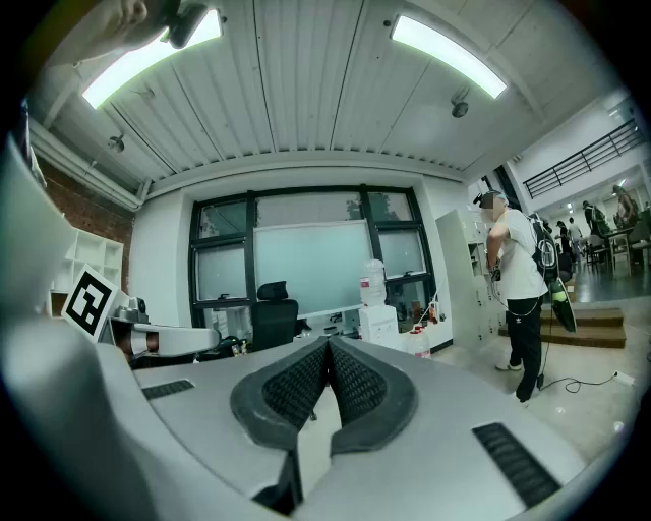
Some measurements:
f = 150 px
[INFO] range to the surface at <437, 294>: 1.99 meters
[INFO] the surface at <351, 195> depth beyond the surface at <427, 323>: 0.43 meters
[INFO] the surface at <313, 305> depth estimate: 1.95 meters
[INFO] distance camera to the surface at <355, 125>: 1.47 meters
[INFO] the surface at <376, 177> distance to camera: 2.13 meters
[INFO] the surface at <299, 230> camera range: 2.06 meters
